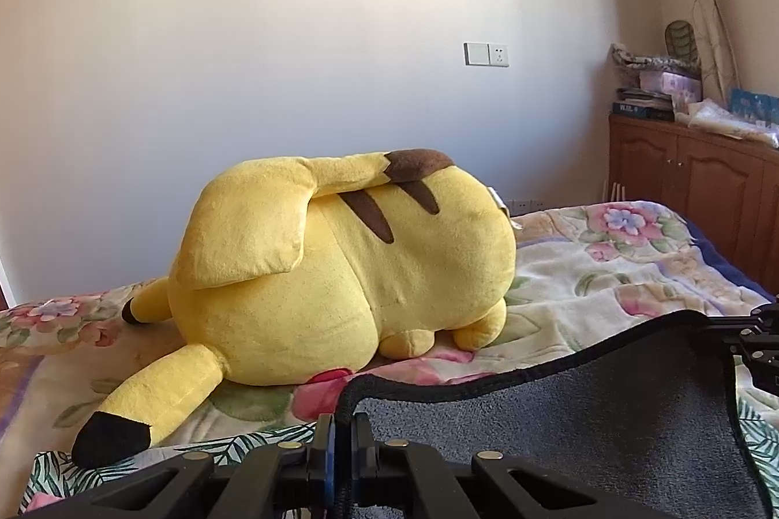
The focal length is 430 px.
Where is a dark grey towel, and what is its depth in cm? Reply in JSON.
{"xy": [602, 439], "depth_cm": 19.5}
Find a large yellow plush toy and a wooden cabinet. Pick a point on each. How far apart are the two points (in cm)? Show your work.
Large yellow plush toy: pixel (343, 283), depth: about 41.5 cm
Wooden cabinet: pixel (706, 196), depth: about 100.7 cm
Difference across the image: about 126.2 cm
Depth difference = 100.7 - 41.5 = 59.2 cm
Straight-line distance = sqrt(difference across the image^2 + depth difference^2) = sqrt(126.2^2 + 59.2^2) = 139.4 cm
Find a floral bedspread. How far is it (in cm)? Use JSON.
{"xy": [602, 271], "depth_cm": 60.4}
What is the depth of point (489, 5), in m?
1.144
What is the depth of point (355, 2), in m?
1.107
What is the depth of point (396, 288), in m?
0.434
